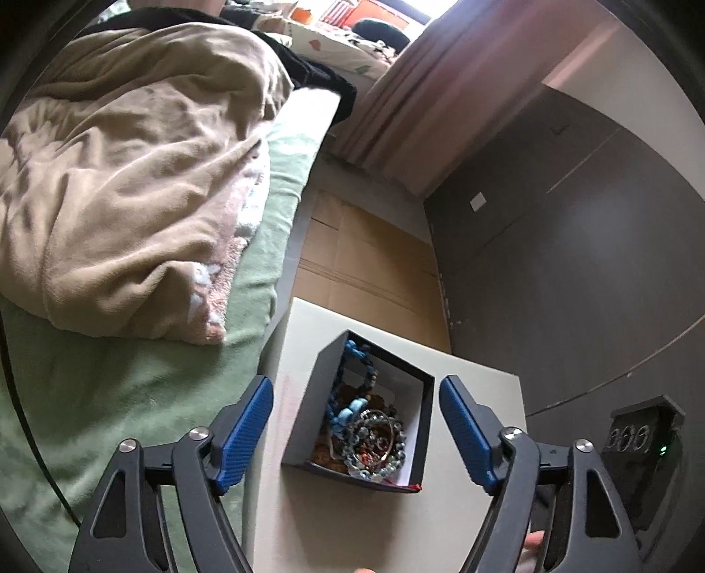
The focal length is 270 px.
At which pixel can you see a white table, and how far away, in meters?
(334, 519), 0.184 meters

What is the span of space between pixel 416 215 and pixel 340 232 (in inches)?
25.25

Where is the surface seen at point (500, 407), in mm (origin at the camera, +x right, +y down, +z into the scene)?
(238, 165, 374)

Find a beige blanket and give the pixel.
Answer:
[123, 176]

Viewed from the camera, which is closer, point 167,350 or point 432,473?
point 167,350

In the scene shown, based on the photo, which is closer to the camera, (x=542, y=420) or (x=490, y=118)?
(x=542, y=420)

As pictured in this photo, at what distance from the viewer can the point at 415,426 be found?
0.230 meters

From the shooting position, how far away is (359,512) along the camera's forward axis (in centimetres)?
19.8

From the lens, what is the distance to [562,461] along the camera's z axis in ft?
0.185

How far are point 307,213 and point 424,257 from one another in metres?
0.622

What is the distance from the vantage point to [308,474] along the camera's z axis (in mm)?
197

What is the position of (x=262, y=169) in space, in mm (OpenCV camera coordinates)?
(-136, -203, 349)

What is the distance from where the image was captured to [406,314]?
1038mm

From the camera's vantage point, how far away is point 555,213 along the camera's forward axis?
0.766 metres

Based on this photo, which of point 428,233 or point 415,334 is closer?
point 415,334

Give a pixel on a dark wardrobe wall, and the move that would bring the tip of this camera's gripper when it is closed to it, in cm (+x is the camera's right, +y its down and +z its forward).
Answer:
(573, 246), offset (73.7, -23.6, 55.0)

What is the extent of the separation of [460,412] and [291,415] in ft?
0.550

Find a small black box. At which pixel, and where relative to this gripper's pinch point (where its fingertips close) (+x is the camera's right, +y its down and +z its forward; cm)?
(327, 366), offset (-2.2, 1.4, 8.6)

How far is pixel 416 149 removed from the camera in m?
1.294

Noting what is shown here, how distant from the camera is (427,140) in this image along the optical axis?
123.9 centimetres

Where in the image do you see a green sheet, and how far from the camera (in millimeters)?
(131, 388), 153 millimeters

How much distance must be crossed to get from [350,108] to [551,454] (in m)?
1.242
